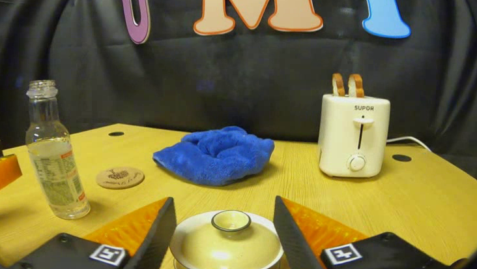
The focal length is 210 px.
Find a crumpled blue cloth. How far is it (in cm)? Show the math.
Pixel: (216, 154)
Edge pixels: (160, 166), (273, 148)
Span in the image = √((273 − 160)² + (166 − 148)²) = 114 px
Actual span ≈ 22.7 cm
Depth = focal length × actual span / span in the image = 210 × 22.7 / 114 = 41.8 cm
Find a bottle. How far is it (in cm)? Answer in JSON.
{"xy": [54, 151], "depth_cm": 17.6}
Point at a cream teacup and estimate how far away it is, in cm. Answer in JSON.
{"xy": [227, 253], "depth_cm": 11.2}
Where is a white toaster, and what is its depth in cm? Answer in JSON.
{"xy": [353, 135], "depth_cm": 34.4}
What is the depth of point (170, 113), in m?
0.707
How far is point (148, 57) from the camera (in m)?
0.664
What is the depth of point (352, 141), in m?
0.347
